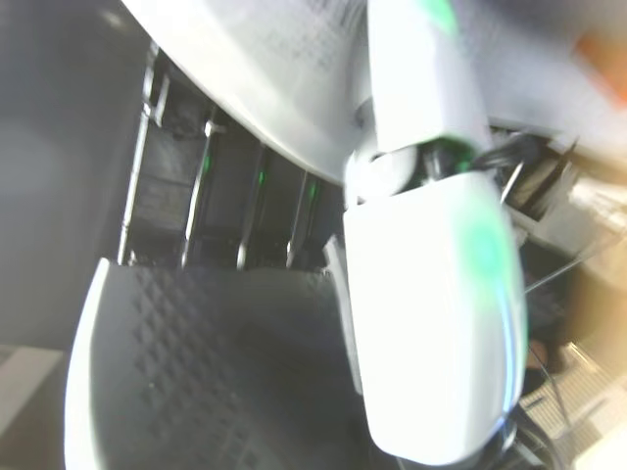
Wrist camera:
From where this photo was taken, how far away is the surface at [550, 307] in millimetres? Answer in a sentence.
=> The camera sees the surface at [550, 307] at a depth of 1400 millimeters.
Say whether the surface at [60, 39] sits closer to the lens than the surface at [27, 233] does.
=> Yes
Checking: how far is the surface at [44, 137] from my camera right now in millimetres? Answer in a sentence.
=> Looking through the camera, the surface at [44, 137] is about 622 millimeters away.
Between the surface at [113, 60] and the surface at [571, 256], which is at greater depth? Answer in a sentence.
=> Ranking the surface at [113, 60] and the surface at [571, 256] by depth, the farther comes out as the surface at [571, 256].
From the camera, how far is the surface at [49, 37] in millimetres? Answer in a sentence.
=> Measured from the camera, the surface at [49, 37] is 548 millimeters away.
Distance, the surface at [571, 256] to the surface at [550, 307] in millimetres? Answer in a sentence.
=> The vector from the surface at [571, 256] to the surface at [550, 307] has a length of 242 millimeters.
